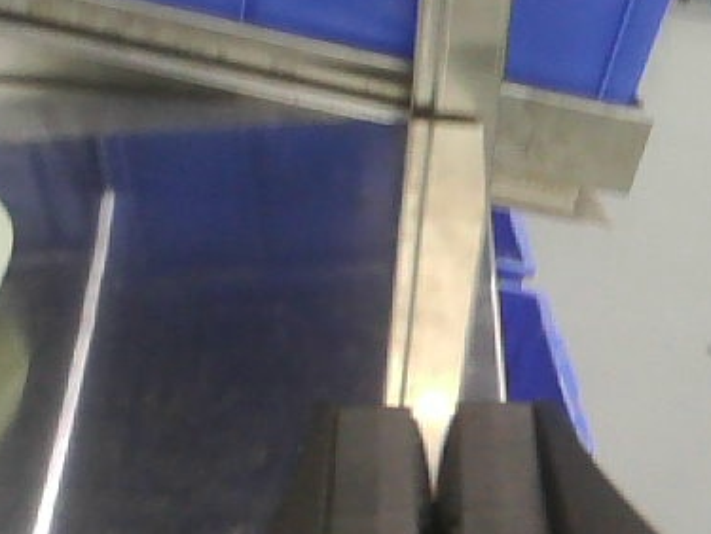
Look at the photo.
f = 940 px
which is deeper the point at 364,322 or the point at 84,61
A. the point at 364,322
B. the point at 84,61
B. the point at 84,61
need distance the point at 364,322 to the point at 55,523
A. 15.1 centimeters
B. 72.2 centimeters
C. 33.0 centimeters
A. 15.1 centimeters
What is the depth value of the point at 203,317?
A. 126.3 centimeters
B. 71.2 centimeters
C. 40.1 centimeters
C. 40.1 centimeters
